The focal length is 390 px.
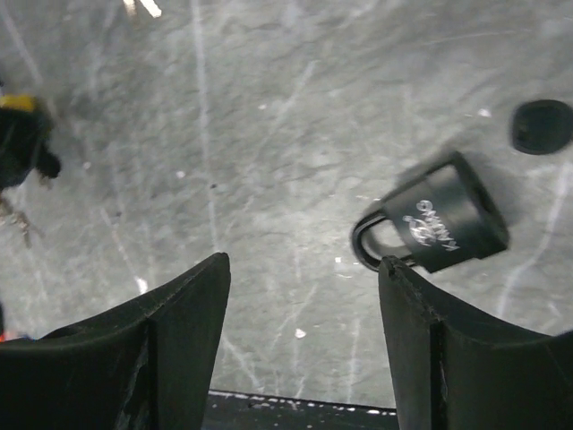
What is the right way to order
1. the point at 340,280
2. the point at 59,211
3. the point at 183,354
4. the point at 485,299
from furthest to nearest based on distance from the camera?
the point at 59,211, the point at 340,280, the point at 485,299, the point at 183,354

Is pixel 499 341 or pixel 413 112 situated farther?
pixel 413 112

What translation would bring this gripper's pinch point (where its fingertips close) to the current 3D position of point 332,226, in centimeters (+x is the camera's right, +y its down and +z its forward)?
(2.5, -1.0, 11.7)

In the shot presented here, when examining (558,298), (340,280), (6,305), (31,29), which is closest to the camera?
(558,298)

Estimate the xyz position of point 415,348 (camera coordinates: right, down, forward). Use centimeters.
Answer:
(3.1, 3.2, 9.0)

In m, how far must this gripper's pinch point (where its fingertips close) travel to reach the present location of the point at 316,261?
0.137

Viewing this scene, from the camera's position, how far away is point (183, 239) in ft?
1.132

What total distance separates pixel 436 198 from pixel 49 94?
340mm

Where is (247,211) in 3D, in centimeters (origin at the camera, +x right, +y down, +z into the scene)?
(-2.9, -0.2, 29.8)

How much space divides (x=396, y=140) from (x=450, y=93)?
39 mm

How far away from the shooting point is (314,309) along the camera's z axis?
30.3 cm

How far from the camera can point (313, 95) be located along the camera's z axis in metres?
0.236

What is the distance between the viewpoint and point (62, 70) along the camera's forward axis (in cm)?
33.6

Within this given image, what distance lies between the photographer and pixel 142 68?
0.961 ft

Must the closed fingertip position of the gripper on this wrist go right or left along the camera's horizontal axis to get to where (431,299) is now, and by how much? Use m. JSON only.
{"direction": "right", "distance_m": 0.028}

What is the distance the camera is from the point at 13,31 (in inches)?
13.60

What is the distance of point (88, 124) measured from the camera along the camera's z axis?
0.346 m

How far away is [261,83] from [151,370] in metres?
0.204

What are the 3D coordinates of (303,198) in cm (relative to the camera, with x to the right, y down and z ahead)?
(1.3, -1.1, 26.9)

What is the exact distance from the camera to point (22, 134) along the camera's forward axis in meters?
0.323

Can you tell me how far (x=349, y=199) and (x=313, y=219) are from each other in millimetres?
33

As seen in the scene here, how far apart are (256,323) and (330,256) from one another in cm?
11.0

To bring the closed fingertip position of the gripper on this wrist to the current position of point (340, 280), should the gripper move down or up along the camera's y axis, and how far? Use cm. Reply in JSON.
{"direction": "down", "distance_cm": 3.0}

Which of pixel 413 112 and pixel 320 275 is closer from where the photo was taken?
pixel 413 112

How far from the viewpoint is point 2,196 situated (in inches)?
18.34

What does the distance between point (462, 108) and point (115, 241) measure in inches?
13.28
